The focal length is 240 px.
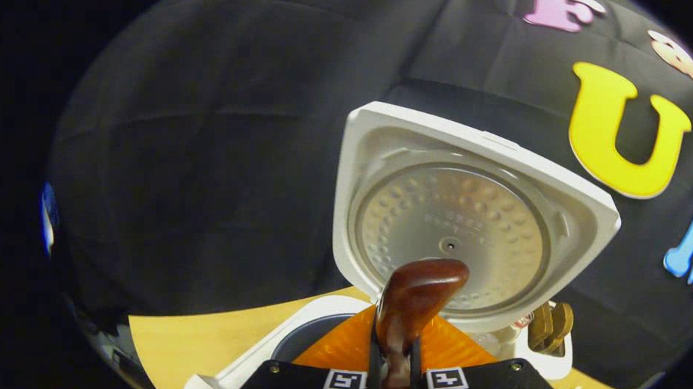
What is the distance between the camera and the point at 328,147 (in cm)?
75.2

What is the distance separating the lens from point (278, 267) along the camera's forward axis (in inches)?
36.29

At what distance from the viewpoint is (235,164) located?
0.783 meters

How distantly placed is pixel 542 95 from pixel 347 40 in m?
0.617

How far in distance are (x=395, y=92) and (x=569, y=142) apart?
508mm

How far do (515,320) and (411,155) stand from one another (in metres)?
0.198

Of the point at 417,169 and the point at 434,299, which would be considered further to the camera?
the point at 417,169

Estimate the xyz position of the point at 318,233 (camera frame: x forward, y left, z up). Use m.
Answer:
(0.814, 0.100, -0.151)

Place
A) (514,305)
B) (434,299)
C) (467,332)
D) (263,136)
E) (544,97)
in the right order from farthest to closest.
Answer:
(263,136) → (544,97) → (467,332) → (514,305) → (434,299)

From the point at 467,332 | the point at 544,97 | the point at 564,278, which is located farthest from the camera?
the point at 544,97

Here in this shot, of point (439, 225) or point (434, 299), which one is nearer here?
point (434, 299)

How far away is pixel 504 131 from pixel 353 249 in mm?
491

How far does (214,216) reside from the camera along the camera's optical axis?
816 millimetres

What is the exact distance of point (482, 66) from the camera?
0.477 meters

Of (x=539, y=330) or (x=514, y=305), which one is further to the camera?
(x=539, y=330)

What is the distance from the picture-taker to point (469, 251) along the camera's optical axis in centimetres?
16.4

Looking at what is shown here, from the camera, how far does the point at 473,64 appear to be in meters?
0.490

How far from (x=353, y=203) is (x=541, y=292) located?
0.612ft

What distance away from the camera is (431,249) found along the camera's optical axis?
0.602 feet

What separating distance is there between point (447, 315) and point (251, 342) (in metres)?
0.339

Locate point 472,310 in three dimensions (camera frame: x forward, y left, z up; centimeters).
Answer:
(17.9, -11.8, -13.0)

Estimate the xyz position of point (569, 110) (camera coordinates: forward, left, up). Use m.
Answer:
(0.319, -0.488, 0.239)

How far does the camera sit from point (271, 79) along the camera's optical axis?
2.320 feet
